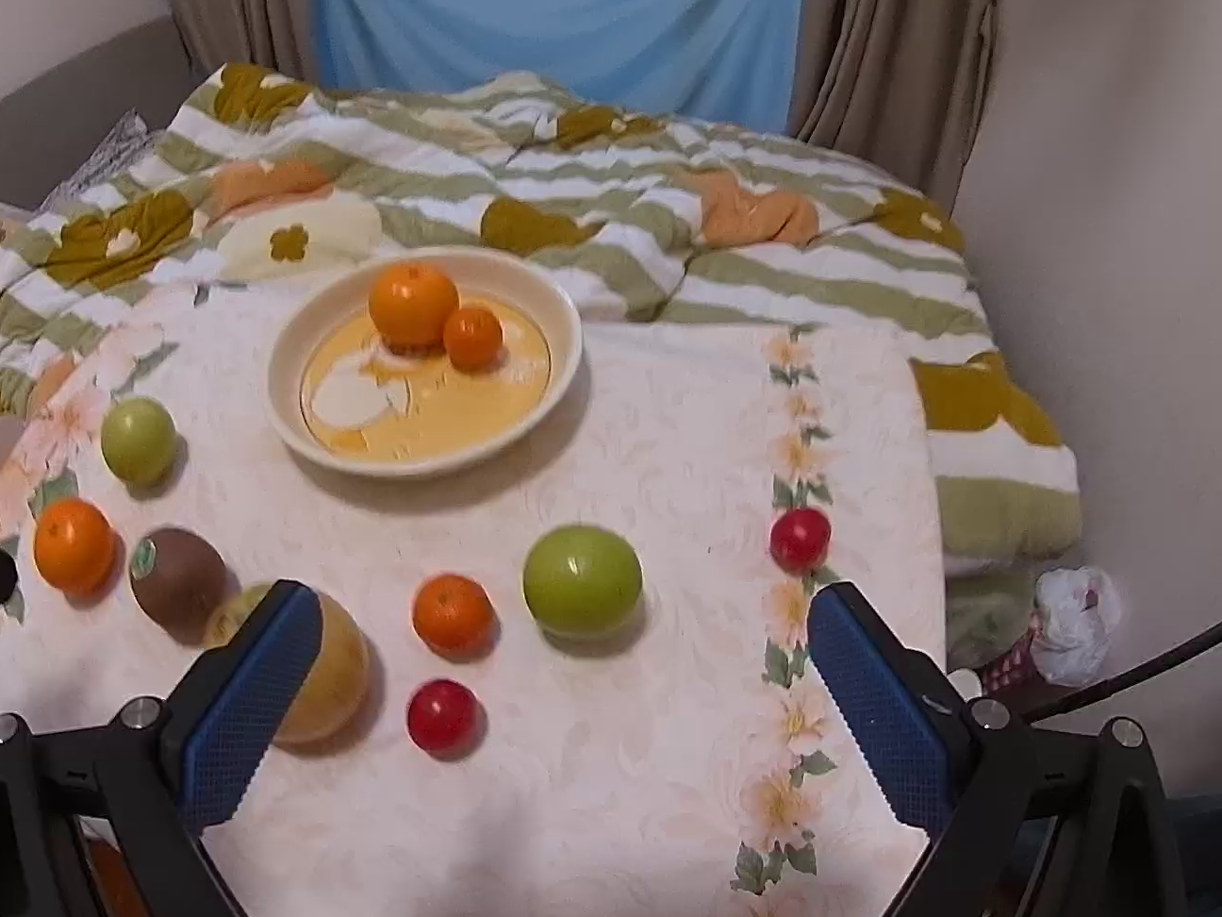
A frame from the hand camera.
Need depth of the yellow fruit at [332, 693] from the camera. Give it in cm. The camera is separated from the yellow fruit at [332, 693] by 19.7 centimetres.
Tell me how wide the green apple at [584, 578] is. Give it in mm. The real width of the green apple at [584, 578] is roughly 50 millimetres.
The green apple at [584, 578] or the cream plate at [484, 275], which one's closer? When the cream plate at [484, 275] and the green apple at [584, 578] are compared by distance to the camera, the closer is the green apple.
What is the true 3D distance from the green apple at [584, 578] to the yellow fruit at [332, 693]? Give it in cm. The straight-line distance between the green apple at [584, 578] and the yellow fruit at [332, 693] is 11.3 centimetres.
